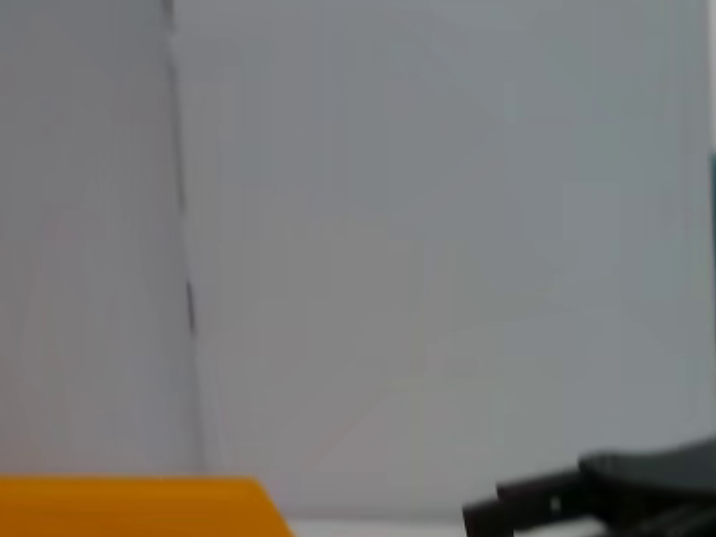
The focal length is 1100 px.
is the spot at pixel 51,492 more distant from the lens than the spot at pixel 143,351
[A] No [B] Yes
A
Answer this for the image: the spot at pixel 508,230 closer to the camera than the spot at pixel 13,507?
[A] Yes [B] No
B
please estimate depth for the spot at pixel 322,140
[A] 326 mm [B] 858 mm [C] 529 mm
B
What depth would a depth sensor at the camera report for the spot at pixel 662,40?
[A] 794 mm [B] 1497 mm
A
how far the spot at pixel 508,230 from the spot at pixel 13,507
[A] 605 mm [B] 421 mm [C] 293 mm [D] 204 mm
B
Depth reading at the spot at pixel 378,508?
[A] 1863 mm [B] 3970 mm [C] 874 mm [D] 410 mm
C
